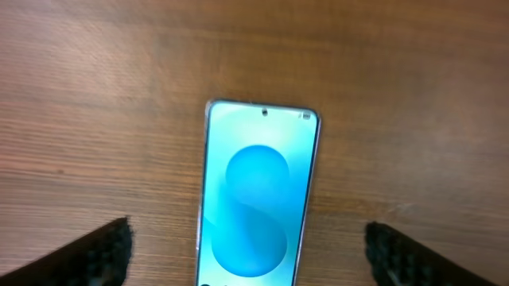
In gripper-forward terms, how far away is the phone at <262, 135> from the tips (m)? Use a full sentence.
The fingertips would draw even with the phone at <262, 135> after a forward move of 0.076 m.
In the gripper frame, how far must I translate up or down so I'm aligned with the phone at <262, 135> (m)? Use a full sentence.
The up/down offset of the phone at <262, 135> from the tool axis, in the gripper's own frame, is 0.006 m up.
The gripper needs to line up with the phone at <262, 135>; what side-to-side move does that take (m)? Use a full sentence.
The lateral move that lines the hand up with the phone at <262, 135> is 0.006 m right.
